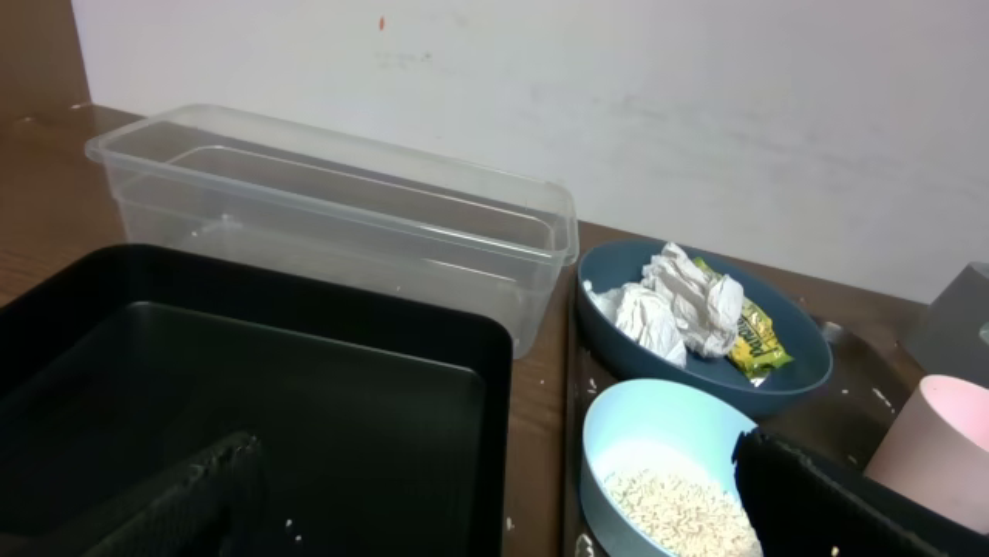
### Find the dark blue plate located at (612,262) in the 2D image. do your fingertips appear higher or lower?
Lower

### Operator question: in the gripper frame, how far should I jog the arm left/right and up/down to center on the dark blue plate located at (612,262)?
Right 4.1 inches, down 4.5 inches

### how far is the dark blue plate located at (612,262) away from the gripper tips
14.9 inches

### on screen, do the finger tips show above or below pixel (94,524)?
Above

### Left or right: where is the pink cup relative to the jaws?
Right

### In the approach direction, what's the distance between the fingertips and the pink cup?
5.4 inches

